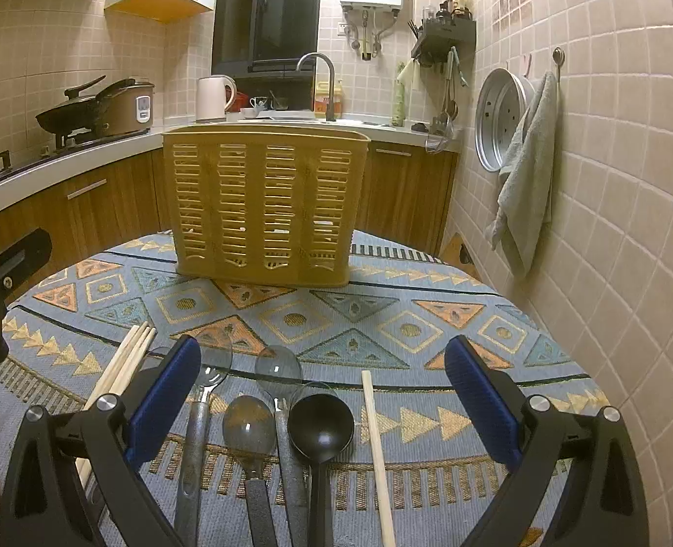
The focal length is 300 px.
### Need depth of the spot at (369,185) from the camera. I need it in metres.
Approximately 1.218 metres

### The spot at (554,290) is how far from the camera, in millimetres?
Approximately 440 millimetres

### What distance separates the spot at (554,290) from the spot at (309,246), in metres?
Approximately 0.453 metres

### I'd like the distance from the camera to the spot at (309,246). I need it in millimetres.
Approximately 281 millimetres

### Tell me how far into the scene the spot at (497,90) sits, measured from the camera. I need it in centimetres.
Approximately 60.6 centimetres

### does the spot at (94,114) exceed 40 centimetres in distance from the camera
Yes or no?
Yes

